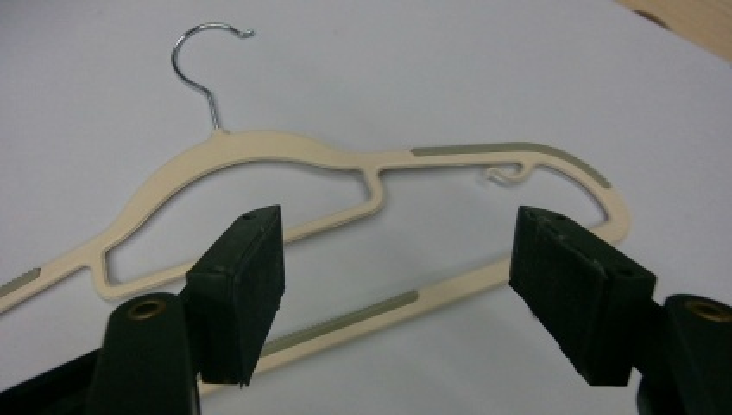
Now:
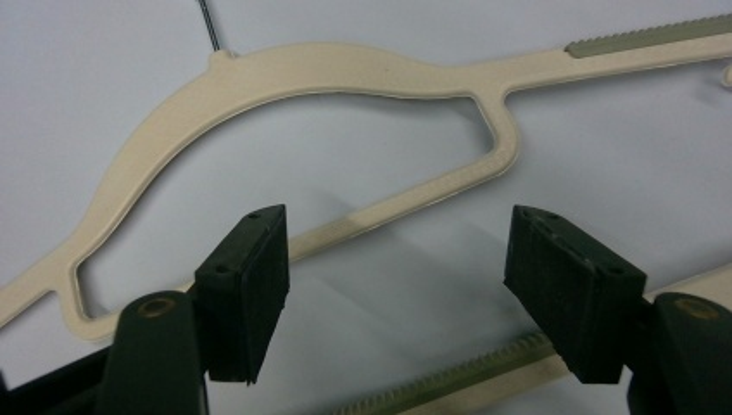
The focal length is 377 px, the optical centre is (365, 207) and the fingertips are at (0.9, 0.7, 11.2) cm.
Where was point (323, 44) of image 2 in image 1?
[282, 132]
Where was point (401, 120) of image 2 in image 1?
[322, 180]
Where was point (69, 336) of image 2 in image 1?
[96, 295]
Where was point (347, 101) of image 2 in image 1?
[292, 166]
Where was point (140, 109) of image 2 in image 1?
[162, 157]
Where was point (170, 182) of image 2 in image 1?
[176, 203]
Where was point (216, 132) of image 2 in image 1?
[211, 176]
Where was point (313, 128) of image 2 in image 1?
[271, 180]
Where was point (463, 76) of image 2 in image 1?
[357, 159]
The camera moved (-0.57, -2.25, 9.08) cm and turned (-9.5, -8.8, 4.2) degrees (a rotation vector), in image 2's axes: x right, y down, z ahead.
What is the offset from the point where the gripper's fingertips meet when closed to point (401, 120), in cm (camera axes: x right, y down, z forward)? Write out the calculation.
In image 1: (322, 180)
Lens distortion: small
Corrected for the turn = (322, 180) rotated by (9.5, 8.8, -4.2) degrees = (376, 117)
Parallax in x = 376 − 401 = -25 px
Pixels from centre = 376 − 365 = 11 px
Depth = (focal length × move right − pixels from centre × move ahead) ÷ parallax = (377 × (-0.57) − 11 × 9.08) ÷ (-25) = (-214.89 − 99.88) ÷ (-25) = -314.77 ÷ (-25) = 12.6 cm
Right of the camera = (x − centre x) × depth ÷ focal length = (401 − 365) × 12.6 ÷ 377 = 1.2 cm
Down from the camera = (y − centre y) × depth ÷ focal length = (120 − 207) × 12.6 ÷ 377 = -2.9 cm
Offset = (right, down, depth) − fingertips = (1.2, -2.9, 12.6) − (0.9, 0.7, 11.2) = (0.3, -3.6, 1.4) cm
Between the fingers? no
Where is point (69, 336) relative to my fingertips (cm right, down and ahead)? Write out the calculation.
In image 1: (96, 295)
Lens distortion: small
Corrected for the turn = (96, 295) rotated by (9.5, 8.8, -4.2) degrees = (185, 241)
Parallax in x = 185 − 69 = 116 px
Pixels from centre = 185 − 365 = -180 px
Depth = (focal length × move right − pixels from centre × move ahead) ÷ parallax = (377 × (-0.57) − (-180) × 9.08) ÷ 116 = (-214.89 − (-1634.4)) ÷ 116 = 1419.51 ÷ 116 = 12.2 cm
Right of the camera = (x − centre x) × depth ÷ focal length = (69 − 365) × 12.2 ÷ 377 = -9.6 cm
Down from the camera = (y − centre y) × depth ÷ focal length = (336 − 207) × 12.2 ÷ 377 = 4.2 cm
Offset = (right, down, depth) − fingertips = (-9.6, 4.2, 12.2) − (0.9, 0.7, 11.2) = (-10.5, 3.5, 1.0) cm
Between the fingers? no
